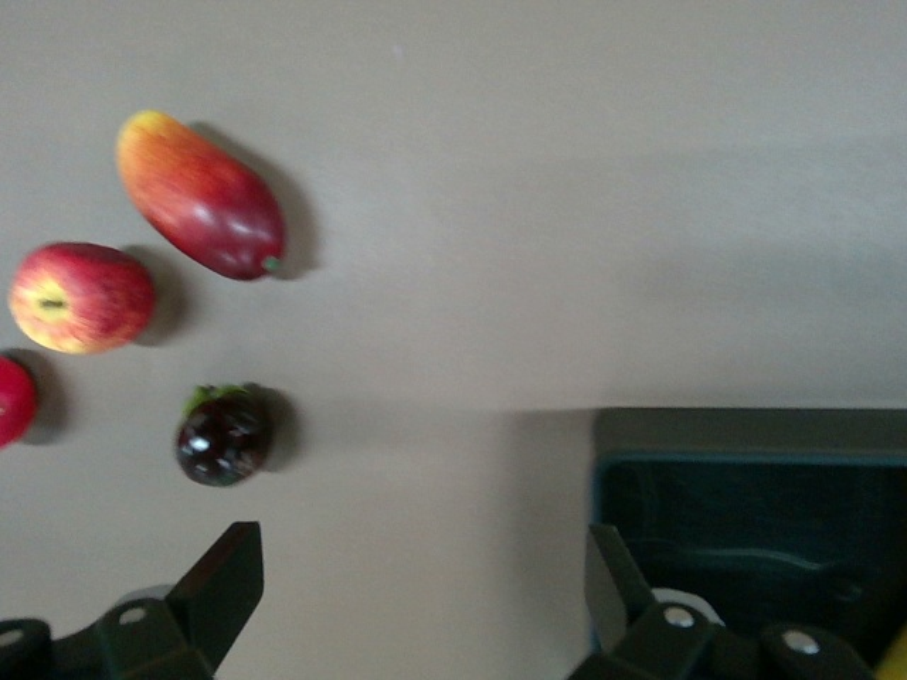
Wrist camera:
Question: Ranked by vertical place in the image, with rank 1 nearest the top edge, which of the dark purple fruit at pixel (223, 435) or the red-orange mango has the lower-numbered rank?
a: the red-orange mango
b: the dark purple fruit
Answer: a

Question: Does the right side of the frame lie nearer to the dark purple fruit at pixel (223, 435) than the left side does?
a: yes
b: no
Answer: b

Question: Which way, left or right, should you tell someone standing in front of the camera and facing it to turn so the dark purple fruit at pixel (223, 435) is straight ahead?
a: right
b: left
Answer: a

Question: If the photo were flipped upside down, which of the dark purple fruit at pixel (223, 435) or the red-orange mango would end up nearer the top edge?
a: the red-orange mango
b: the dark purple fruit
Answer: b

